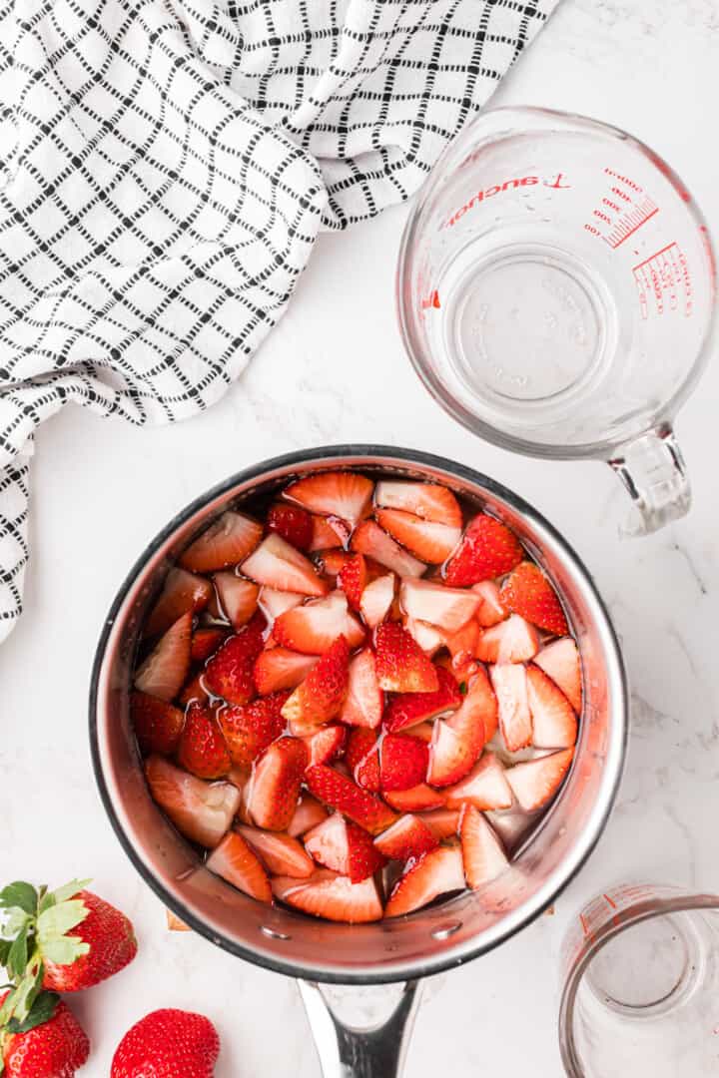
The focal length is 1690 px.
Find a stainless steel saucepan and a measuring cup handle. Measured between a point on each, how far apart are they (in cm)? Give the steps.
Stainless steel saucepan: at (387, 937), depth ≈ 65.4 cm
Measuring cup handle: at (653, 481), depth ≈ 62.0 cm
Gap across the image ≈ 20.1 cm
Depth gap = 65.4 − 62.0 = 3.4 cm
Distance = √(gap across the image² + depth gap²) = √(20.1² + 3.4²) = 20.4 cm
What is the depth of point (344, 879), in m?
0.67
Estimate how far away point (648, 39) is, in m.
0.71
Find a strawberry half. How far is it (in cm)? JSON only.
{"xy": [331, 897], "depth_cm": 66.9}
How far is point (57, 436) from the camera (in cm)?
71.6
